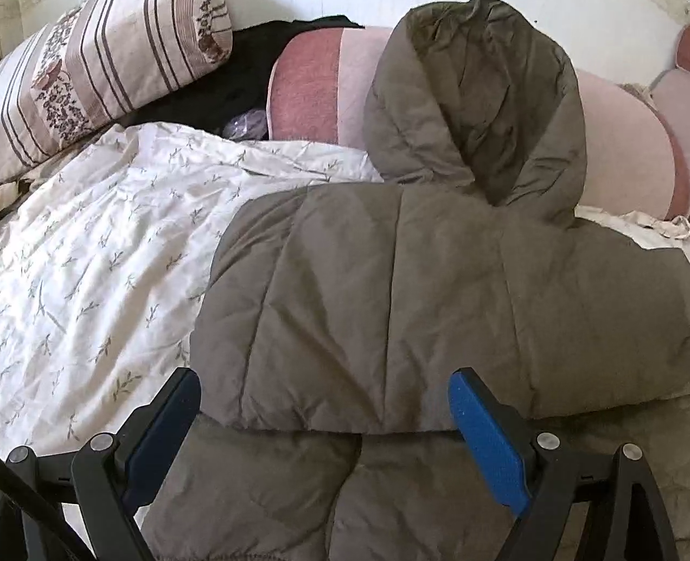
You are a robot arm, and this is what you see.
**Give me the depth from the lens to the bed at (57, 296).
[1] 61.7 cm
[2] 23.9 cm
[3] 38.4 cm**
2

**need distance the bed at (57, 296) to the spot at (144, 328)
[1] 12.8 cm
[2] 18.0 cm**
1

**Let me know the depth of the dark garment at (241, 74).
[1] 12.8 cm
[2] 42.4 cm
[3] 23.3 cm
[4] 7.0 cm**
2

